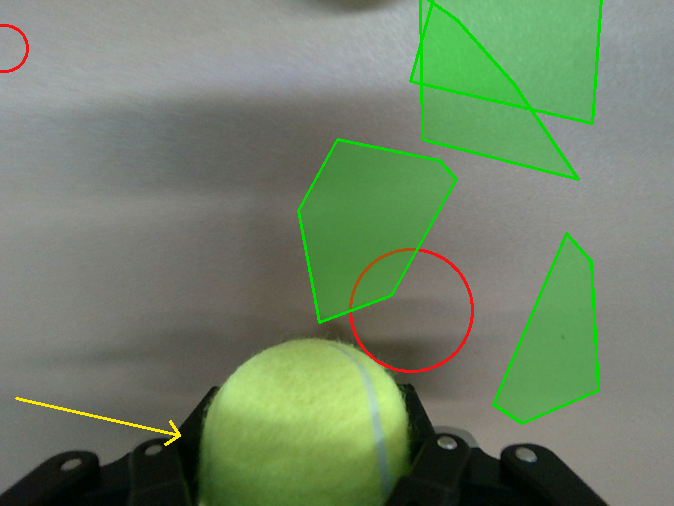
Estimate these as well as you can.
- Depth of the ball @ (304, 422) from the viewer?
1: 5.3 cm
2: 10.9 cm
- 2
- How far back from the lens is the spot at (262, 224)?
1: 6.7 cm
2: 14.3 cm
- 2
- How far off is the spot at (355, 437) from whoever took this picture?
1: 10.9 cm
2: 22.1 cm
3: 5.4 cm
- 1
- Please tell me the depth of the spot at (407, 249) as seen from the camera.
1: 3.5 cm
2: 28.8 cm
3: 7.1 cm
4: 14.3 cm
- 4
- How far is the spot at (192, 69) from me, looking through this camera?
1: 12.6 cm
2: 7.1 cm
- 1
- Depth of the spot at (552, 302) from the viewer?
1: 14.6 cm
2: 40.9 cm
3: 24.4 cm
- 1
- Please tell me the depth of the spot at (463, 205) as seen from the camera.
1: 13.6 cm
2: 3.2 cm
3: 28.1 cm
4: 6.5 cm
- 1
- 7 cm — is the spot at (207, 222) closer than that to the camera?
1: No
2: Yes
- 1
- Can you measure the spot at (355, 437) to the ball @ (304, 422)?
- 1.4 cm.
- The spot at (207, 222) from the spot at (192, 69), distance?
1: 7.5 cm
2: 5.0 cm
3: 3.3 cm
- 2
